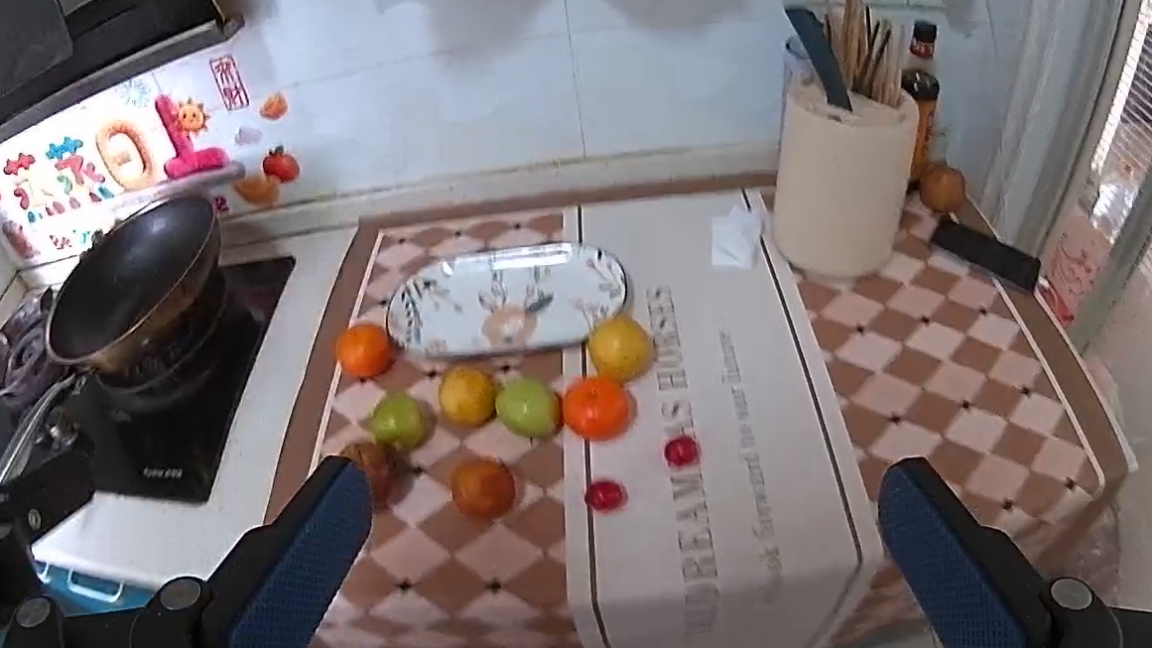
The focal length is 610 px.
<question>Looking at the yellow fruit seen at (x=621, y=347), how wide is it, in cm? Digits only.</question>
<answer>6.3</answer>
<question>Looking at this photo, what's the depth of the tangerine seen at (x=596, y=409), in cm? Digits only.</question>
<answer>54.8</answer>
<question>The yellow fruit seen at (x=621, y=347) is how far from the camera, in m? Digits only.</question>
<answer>0.585</answer>
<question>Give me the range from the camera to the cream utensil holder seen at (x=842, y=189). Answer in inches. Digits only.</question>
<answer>24.0</answer>
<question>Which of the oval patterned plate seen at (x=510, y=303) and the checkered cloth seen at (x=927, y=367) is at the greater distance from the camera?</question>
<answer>oval patterned plate</answer>
